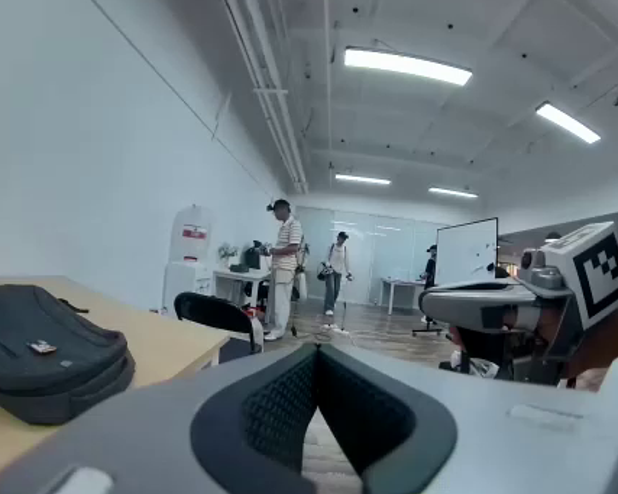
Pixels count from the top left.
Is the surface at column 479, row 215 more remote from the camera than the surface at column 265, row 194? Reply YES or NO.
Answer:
YES
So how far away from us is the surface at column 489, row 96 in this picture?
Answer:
Roughly 7 ft
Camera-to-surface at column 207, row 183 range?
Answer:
Roughly 6 ft
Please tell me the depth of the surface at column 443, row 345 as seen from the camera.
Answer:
Roughly 9 ft
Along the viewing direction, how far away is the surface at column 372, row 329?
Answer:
Roughly 10 ft
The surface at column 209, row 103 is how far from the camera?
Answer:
Roughly 5 ft
